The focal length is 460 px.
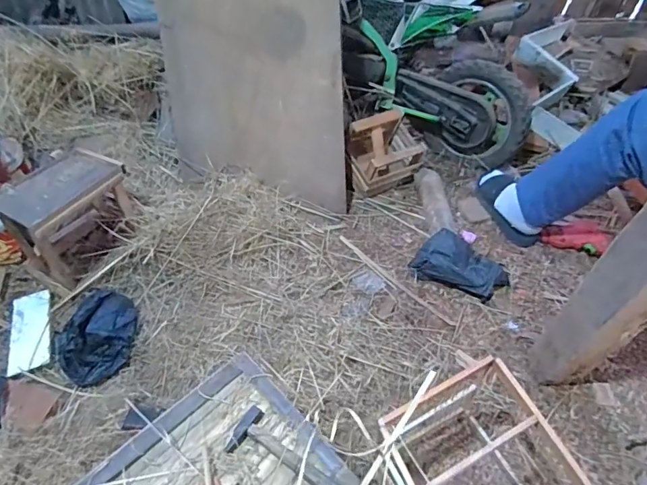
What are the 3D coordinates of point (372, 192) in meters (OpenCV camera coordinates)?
(0.162, -0.164, 1.510)

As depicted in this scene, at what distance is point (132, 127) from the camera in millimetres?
1567

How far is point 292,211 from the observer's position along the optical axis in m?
1.383

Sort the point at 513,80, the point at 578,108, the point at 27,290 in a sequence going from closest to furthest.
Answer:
the point at 27,290, the point at 513,80, the point at 578,108

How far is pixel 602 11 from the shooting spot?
6.608 feet

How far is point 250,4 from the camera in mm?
1232

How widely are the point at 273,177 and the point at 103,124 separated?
683 millimetres

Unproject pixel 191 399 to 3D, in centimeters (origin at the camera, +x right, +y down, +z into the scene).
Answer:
(-19.4, 23.0, 66.9)

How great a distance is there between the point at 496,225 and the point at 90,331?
1.153 metres

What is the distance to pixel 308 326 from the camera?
1.154m

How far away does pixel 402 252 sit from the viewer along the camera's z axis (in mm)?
1337

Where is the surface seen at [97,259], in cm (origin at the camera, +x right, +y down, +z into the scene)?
(-64.1, 4.7, 129.1)

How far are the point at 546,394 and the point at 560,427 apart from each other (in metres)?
0.068

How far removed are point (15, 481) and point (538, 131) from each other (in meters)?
1.742

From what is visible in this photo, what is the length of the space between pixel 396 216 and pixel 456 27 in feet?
1.905

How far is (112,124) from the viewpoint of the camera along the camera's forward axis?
156.6 centimetres

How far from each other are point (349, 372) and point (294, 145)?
67.5cm

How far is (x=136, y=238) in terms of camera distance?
125.0cm

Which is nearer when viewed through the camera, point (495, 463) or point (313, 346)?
point (495, 463)

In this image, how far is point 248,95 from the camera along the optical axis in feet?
4.305

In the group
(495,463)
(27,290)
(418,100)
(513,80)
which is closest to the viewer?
(495,463)

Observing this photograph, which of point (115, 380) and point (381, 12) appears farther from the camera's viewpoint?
point (381, 12)

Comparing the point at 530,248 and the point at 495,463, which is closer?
the point at 495,463
